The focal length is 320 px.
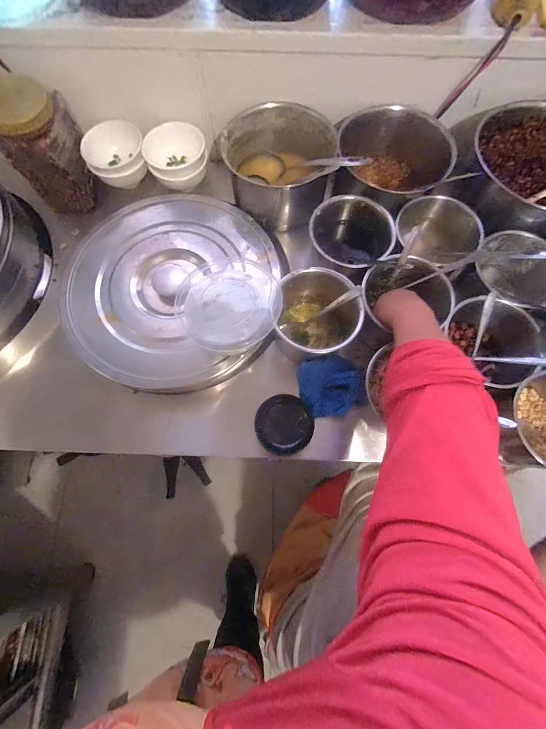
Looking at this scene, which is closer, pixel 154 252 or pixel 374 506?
pixel 374 506

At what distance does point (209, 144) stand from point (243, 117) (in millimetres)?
91

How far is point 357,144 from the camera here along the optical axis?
621mm

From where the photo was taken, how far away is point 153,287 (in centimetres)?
54.8

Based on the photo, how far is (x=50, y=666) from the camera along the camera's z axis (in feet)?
2.936

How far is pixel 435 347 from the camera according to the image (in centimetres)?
32.0

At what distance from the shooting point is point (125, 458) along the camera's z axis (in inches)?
46.28

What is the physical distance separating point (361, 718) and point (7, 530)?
133.9 cm

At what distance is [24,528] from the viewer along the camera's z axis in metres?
1.069

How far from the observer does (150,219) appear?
596 millimetres

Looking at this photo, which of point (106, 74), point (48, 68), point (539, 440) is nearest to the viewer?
point (539, 440)

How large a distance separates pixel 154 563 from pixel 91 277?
3.297 ft

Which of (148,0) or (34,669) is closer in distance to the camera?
(148,0)

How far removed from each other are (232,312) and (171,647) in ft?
3.674

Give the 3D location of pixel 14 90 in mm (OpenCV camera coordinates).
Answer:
(-428, -453, 524)

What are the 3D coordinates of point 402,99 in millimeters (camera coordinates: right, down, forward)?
(246, -503, 602)

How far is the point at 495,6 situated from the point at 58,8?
68.4 centimetres

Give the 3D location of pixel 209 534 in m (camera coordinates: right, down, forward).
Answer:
(-0.229, 0.611, 1.141)

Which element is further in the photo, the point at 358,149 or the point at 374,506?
the point at 358,149

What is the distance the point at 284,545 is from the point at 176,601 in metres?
0.501

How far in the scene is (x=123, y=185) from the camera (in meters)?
0.641

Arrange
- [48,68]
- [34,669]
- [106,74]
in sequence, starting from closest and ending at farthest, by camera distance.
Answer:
[48,68]
[106,74]
[34,669]

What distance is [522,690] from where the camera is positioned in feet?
0.476
